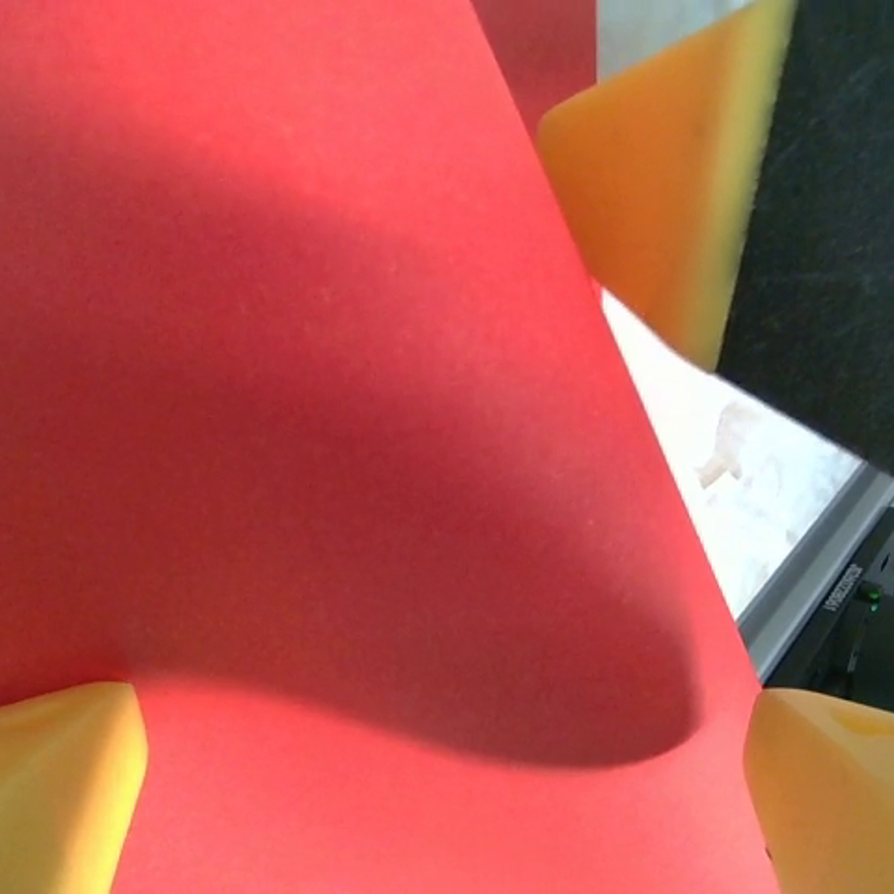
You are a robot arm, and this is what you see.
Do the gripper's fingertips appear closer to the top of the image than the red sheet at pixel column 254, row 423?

No.

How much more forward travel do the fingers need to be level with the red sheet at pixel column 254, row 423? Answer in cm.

The red sheet at pixel column 254, row 423: 0.9cm.

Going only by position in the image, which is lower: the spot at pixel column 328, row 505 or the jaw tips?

In the image, the jaw tips appear lower than the spot at pixel column 328, row 505.

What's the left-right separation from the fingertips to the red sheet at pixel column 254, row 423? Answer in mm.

For the red sheet at pixel column 254, row 423: 22mm to the left.

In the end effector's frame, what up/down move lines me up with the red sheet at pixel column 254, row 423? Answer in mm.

The TCP, moving up or down in the gripper's frame to center on the red sheet at pixel column 254, row 423, needs to go 37mm up.

